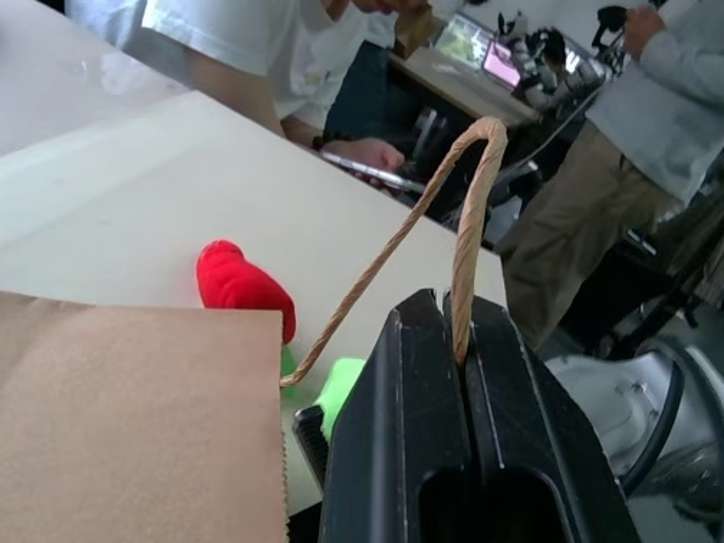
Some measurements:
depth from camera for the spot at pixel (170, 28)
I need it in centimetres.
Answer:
Maybe 65 centimetres.
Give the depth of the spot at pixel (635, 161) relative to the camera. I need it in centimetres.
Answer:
118 centimetres.
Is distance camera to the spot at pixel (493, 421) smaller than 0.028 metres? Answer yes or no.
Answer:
No
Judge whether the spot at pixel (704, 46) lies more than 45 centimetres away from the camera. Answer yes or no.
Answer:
Yes
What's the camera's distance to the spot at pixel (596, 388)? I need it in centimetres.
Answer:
Looks like 27 centimetres.
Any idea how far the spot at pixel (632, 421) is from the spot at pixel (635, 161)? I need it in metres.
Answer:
Roughly 1.08 metres.
